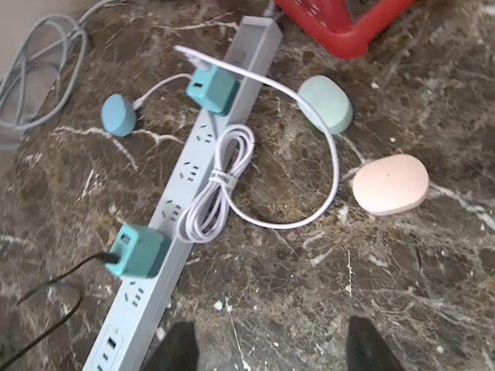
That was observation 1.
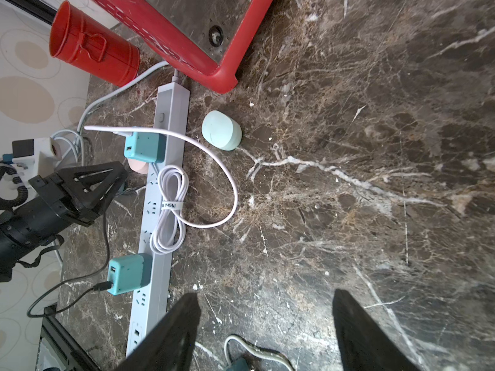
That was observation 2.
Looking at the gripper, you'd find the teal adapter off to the left in this shot.
